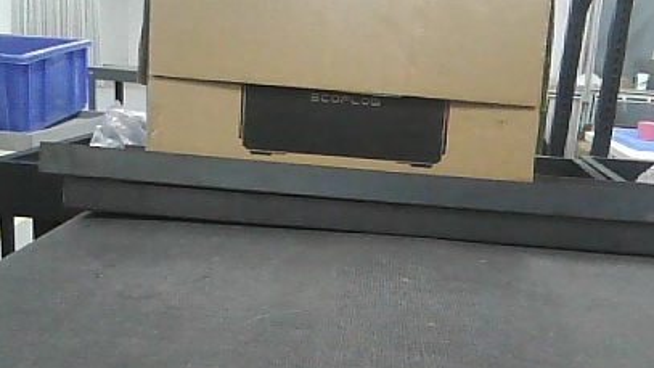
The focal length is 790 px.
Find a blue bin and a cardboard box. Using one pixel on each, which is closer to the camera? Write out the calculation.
Blue bin: pixel (13, 82), depth ≈ 140.3 cm
Cardboard box: pixel (410, 77), depth ≈ 90.6 cm
Compare the depths: 90.6 < 140.3
Closer: cardboard box
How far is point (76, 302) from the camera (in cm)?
66.6
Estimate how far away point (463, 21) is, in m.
0.895
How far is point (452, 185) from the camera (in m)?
0.908
